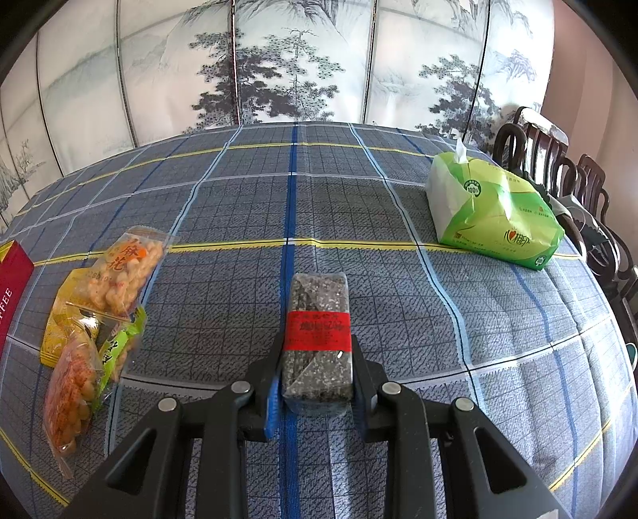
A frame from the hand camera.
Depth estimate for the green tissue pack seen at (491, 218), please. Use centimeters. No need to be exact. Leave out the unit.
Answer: 15
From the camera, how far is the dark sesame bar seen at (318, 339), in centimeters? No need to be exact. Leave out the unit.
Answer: 10
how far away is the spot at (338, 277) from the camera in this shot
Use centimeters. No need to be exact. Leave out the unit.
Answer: 12
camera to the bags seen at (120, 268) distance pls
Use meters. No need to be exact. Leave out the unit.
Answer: 0.12
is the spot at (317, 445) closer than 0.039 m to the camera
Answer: No.
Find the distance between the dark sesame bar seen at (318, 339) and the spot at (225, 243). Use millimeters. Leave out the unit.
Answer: 121
